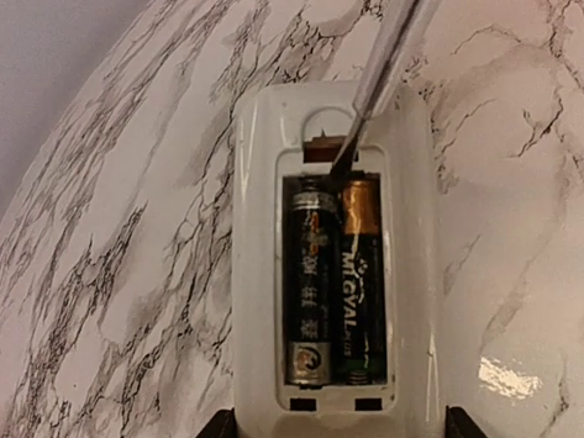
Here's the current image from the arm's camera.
Query: Give an estimate of the overall length of the battery at (362, 348). (in millimetres)
Result: 44
Query: What's the depth to the battery at (362, 348) (millimetres)?
Result: 83
